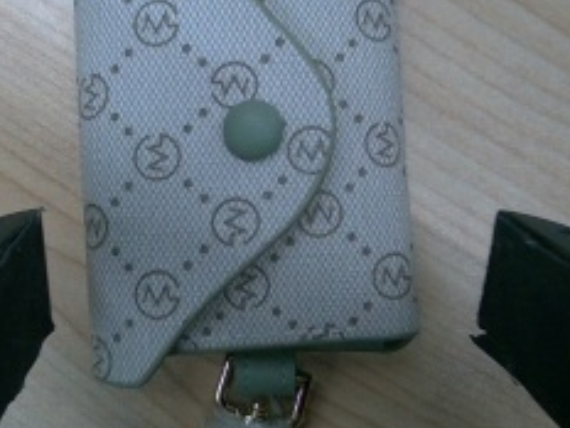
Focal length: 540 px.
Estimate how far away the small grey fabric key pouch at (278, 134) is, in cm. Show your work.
Actual size ≈ 6.0 cm
Endpoints: (82, 147), (401, 127)
Size in the image = √((401 - 82)² + (147 - 127)²) = 320 px
Distance from the camera = focal length × actual size / size in the image = 540 × 6.0 / 320 = 10.1 cm
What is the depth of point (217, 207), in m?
0.094
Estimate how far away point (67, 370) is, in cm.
12.0
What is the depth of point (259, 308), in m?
0.098
